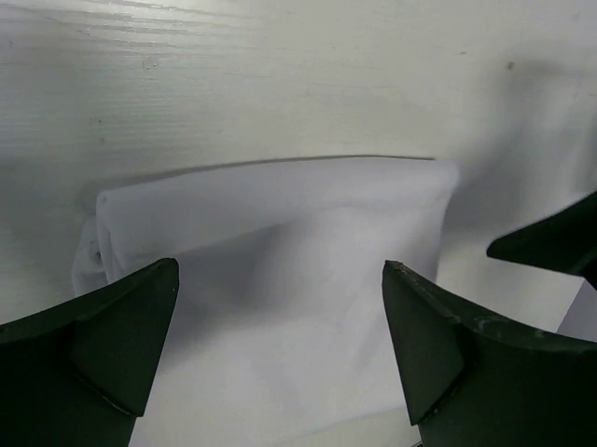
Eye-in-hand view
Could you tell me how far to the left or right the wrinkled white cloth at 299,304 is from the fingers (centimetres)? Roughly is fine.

1 centimetre to the right, approximately.

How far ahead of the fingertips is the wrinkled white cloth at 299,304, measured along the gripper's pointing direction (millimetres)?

26 millimetres more.

